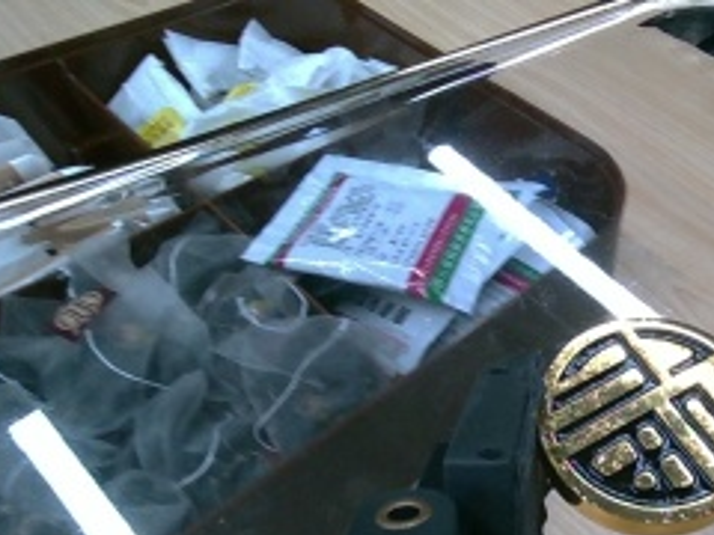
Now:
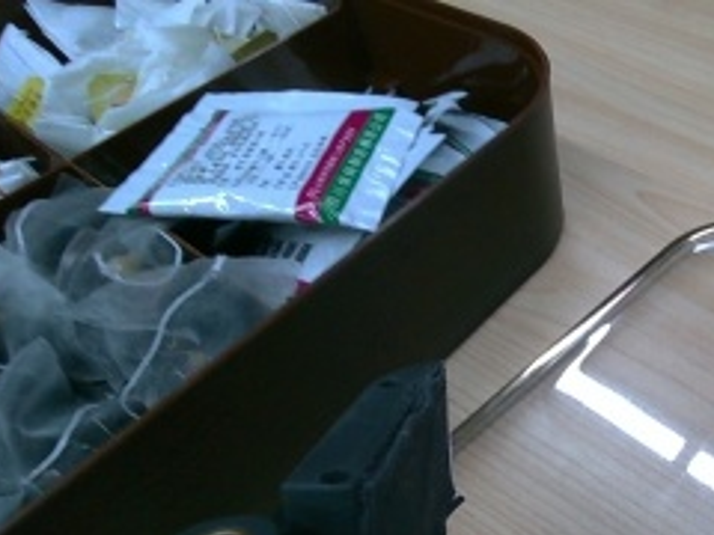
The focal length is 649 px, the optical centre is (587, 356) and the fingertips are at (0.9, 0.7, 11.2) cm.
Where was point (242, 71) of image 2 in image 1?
[357, 138]
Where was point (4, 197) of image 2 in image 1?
[152, 226]
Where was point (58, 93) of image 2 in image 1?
[197, 133]
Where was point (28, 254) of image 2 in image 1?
[178, 286]
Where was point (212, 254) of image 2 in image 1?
[335, 313]
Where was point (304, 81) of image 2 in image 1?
[410, 155]
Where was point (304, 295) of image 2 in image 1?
[421, 370]
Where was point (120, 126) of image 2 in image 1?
[251, 174]
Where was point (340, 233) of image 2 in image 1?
[438, 307]
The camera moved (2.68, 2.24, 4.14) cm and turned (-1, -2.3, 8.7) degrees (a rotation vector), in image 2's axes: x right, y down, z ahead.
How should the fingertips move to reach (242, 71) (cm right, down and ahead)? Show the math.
Match in image 1: (357, 138)
Lens distortion: small
Corrected for the turn = (357, 138) rotated by (1, 2.3, -8.7) degrees = (354, 164)
Shift in x = 354 − 242 = 112 px
Pixels from centre = 354 − 587 = -233 px
Depth = (focal length × move right − pixels from centre × move ahead) / shift = (649 × 2.68 − (-233) × 4.14) / 112 = (1739.32 − (-964.62)) / 112 = 2703.94 / 112 = 24.1 cm
Right of the camera ≈ -13.0 cm
Down from the camera ≈ -10.7 cm
From the fingertips = (right, down, depth) − fingertips = (-13.0, -10.7, 24.1) − (0.9, 0.7, 11.2) = (-13.9, -11.4, 12.9) cm
If I closed now, would that point be between the fingertips? no
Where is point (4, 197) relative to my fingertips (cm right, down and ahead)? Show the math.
Match in image 1: (152, 226)
Lens distortion: small
Corrected for the turn = (152, 226) rotated by (1, 2.3, -8.7) degrees = (173, 282)
Shift in x = 173 − 4 = 169 px
Pixels from centre = 173 − 587 = -414 px
Depth = (focal length × move right − pixels from centre × move ahead) / shift = (649 × 2.68 − (-414) × 4.14) / 169 = (1739.32 − (-1713.96)) / 169 = 3453.28 / 169 = 20.4 cm
Right of the camera ≈ -18.5 cm
Down from the camera ≈ -5.0 cm
From the fingertips = (right, down, depth) − fingertips = (-18.5, -5.0, 20.4) − (0.9, 0.7, 11.2) = (-19.4, -5.7, 9.2) cm
If I closed now, would that point be between the fingertips? no
